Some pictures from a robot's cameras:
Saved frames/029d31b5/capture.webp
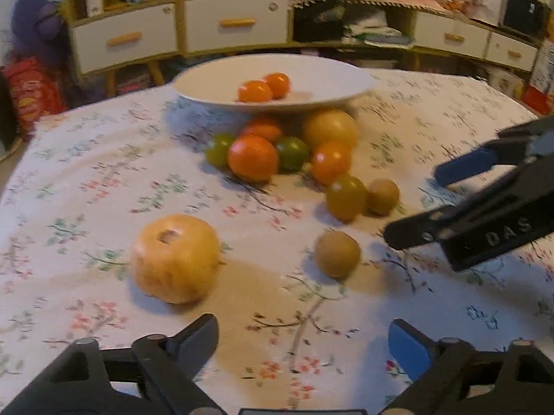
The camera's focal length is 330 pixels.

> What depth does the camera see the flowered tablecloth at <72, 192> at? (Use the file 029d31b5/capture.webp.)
~0.222 metres
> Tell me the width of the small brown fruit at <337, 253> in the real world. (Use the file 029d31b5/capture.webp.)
~0.027 metres
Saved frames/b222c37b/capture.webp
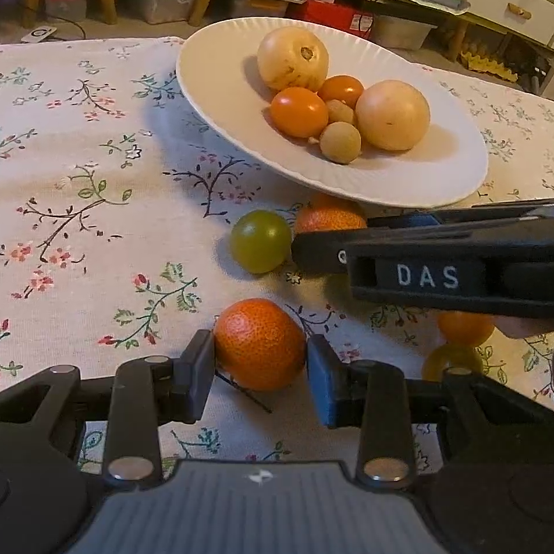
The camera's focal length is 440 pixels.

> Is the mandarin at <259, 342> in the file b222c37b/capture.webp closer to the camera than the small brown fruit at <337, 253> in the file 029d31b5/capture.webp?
Yes
